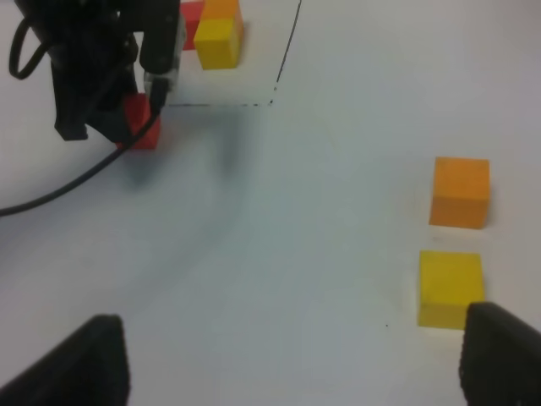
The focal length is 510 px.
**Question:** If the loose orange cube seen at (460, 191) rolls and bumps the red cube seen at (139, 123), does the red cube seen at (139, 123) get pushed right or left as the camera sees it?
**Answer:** left

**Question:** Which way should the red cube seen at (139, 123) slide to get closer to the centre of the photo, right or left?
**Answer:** right

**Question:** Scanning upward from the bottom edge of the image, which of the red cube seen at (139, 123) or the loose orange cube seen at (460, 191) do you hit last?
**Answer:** the red cube

